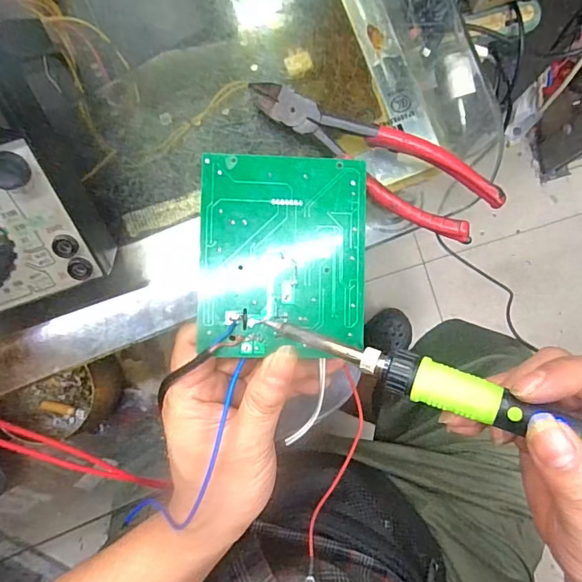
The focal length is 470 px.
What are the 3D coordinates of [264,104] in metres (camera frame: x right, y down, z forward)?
(-0.013, -0.108, 0.283)

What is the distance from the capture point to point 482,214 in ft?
3.684

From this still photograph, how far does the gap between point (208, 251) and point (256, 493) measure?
142 mm

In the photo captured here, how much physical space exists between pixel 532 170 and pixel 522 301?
0.331 m

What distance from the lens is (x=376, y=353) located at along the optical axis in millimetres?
230

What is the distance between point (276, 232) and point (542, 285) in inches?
41.58

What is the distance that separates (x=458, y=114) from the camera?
476 mm

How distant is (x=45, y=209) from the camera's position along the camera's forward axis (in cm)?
23.5

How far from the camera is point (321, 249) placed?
0.266 metres

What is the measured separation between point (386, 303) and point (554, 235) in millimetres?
470

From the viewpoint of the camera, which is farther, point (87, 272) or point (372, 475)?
point (372, 475)

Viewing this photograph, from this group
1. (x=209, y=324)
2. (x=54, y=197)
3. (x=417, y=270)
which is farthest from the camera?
(x=417, y=270)

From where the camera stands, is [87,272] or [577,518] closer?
[577,518]

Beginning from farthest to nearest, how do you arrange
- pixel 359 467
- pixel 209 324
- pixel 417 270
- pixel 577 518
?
pixel 417 270, pixel 359 467, pixel 209 324, pixel 577 518

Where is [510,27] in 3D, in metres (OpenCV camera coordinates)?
(0.219, -0.260, 0.451)

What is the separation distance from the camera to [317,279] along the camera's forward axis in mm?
265

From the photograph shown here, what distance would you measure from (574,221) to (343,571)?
1086 mm

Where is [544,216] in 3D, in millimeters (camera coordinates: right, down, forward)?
(639, -187, 1116)

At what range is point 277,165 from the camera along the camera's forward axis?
27.1cm

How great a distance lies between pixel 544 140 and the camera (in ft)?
3.638

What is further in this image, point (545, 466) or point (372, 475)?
point (372, 475)

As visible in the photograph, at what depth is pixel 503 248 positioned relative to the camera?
3.661 ft

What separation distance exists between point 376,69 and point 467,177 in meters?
0.091
